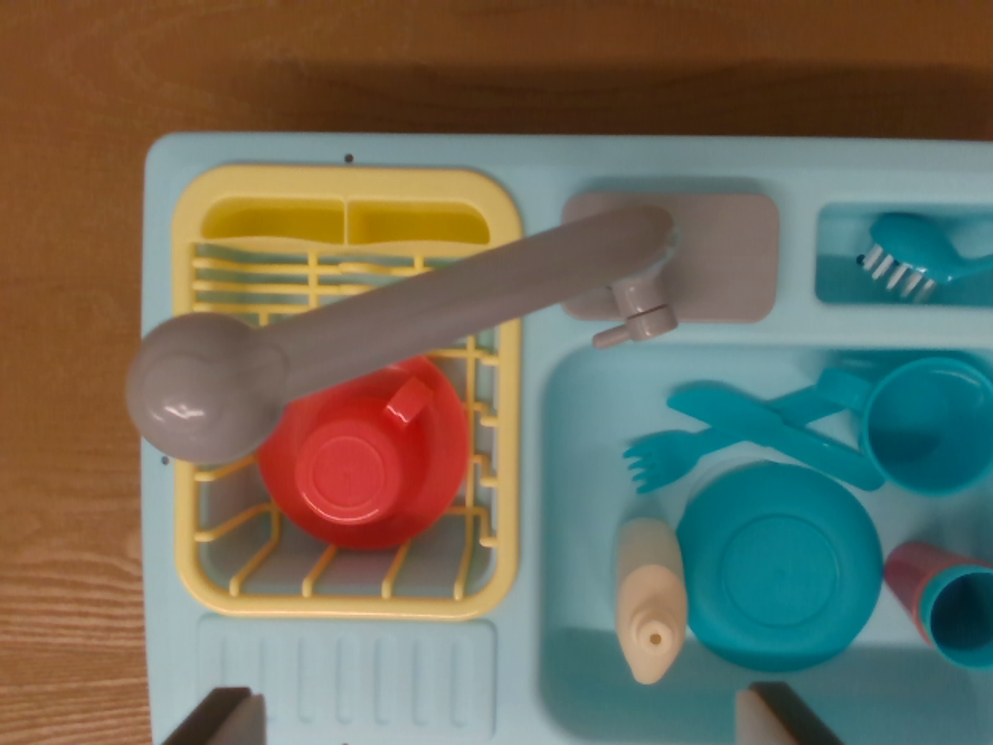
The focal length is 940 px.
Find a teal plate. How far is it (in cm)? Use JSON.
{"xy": [776, 565], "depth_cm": 44.2}
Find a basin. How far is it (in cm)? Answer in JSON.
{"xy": [577, 652], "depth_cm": 45.2}
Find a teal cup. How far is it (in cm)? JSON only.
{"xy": [933, 424], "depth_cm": 44.1}
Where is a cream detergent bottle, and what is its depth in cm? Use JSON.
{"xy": [649, 598], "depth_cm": 36.9}
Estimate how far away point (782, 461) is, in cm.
45.0
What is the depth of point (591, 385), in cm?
44.8
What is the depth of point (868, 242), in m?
0.42
